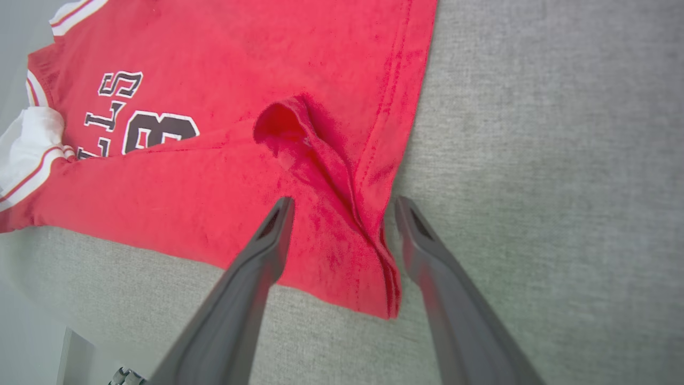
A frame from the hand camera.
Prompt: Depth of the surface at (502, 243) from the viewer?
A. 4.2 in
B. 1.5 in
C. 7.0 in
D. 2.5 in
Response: A.

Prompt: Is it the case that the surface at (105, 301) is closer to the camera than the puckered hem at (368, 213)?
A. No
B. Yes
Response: A.

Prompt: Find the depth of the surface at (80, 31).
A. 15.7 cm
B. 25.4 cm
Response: B.

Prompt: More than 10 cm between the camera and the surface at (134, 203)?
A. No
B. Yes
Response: B.

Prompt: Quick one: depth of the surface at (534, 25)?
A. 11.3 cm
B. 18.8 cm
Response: A.

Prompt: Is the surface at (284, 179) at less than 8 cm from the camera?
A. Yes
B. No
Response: B.

